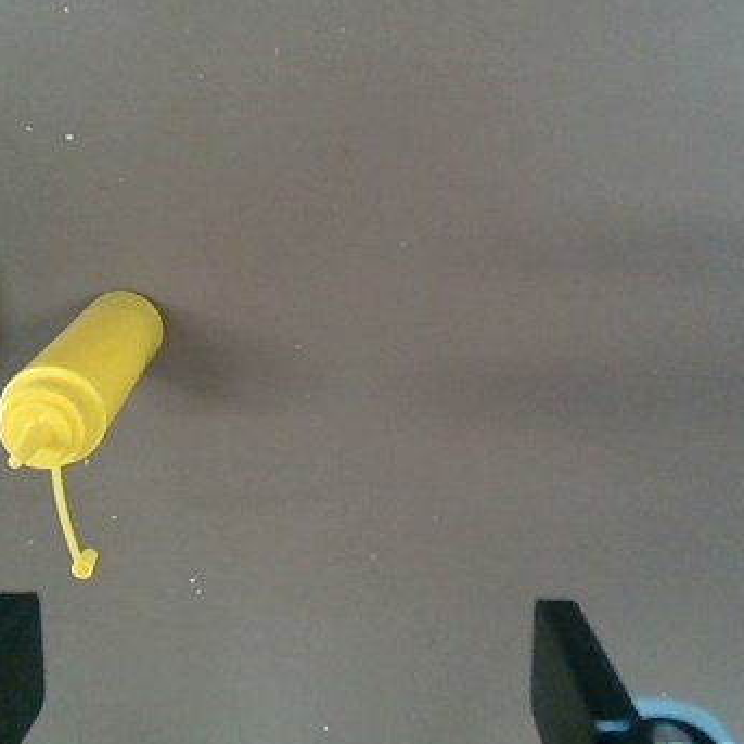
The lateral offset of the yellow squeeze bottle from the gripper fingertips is 11.2 cm left.
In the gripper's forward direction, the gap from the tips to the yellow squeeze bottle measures 20.2 cm.
